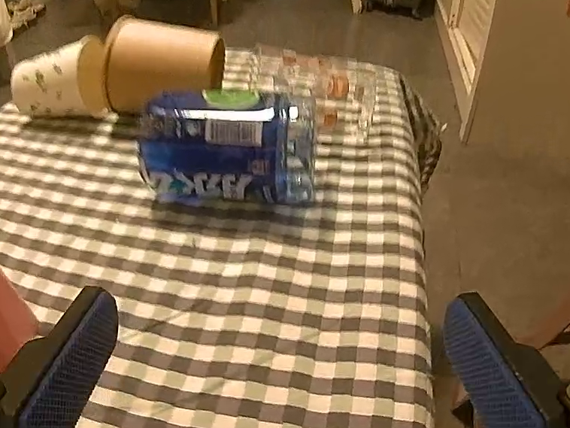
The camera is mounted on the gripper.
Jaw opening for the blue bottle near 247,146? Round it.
About 3 in across.
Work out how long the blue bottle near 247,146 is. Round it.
Roughly 4 in at its longest.
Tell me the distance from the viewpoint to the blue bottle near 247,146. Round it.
Somewhere near 11 in.
